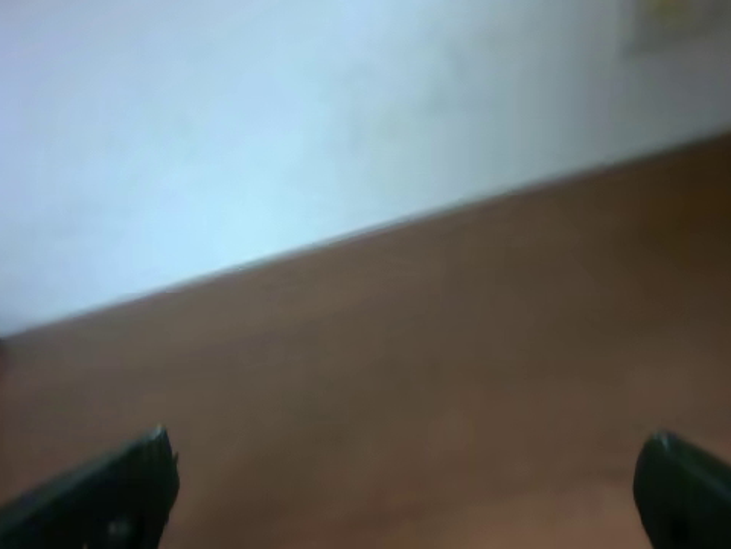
[INFO] depth at pixel (608, 327): 0.389 metres.
[INFO] depth margin pixel (550, 77) over pixel (588, 400): 0.225 metres.
[INFO] pixel (702, 215) observed depth: 0.464 metres.
[INFO] distance between pixel (61, 211) and pixel (608, 327): 0.639 metres.
[INFO] measured depth of pixel (61, 211): 0.642 metres.
[INFO] pixel (588, 215) distance from viewpoint: 0.527 metres.
[INFO] estimated depth of pixel (43, 519): 0.065 metres.
